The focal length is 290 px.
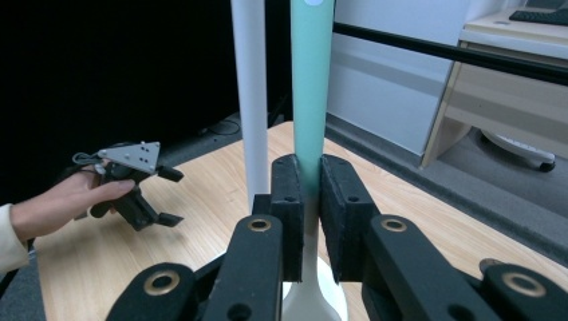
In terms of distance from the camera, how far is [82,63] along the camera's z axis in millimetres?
1225

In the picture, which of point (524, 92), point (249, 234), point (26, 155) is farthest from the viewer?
point (26, 155)

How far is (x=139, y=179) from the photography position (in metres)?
0.42

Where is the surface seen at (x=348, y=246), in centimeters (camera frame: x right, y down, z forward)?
(1.8, 2.3, 7.8)

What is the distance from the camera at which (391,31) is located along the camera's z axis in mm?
1431

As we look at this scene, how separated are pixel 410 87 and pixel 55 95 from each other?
5.365 feet

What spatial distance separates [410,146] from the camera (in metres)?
1.62

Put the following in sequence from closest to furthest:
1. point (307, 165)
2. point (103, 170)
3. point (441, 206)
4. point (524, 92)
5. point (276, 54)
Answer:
point (307, 165)
point (103, 170)
point (441, 206)
point (524, 92)
point (276, 54)

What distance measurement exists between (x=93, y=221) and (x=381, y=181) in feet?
1.76

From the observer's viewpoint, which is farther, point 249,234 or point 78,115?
point 78,115

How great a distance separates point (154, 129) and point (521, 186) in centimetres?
195.2

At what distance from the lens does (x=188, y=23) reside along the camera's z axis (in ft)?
4.75

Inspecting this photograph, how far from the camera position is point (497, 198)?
141.3 cm

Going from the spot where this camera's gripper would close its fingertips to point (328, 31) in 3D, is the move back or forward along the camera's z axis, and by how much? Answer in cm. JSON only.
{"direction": "back", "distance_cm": 3.4}

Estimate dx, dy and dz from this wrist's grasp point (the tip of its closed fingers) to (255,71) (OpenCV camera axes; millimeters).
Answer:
(-26, -65, 71)

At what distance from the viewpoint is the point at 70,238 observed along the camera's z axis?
0.47 metres

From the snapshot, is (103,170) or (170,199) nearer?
(103,170)

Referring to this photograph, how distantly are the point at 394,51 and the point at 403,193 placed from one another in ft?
3.78

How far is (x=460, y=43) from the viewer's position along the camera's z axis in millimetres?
1232

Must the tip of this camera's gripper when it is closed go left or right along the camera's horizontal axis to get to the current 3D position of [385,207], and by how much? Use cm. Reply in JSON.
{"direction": "right", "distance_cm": 17.6}

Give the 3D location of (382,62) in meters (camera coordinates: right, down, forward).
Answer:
(0.533, -0.530, 1.548)

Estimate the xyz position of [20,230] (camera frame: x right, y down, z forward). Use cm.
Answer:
(-33.5, 8.9, 37.0)

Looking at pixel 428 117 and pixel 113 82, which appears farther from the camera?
pixel 428 117

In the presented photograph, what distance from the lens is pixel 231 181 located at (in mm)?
587

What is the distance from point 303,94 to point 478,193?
1680mm

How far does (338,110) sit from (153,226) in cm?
162.4

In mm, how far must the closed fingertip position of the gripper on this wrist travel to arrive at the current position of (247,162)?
125
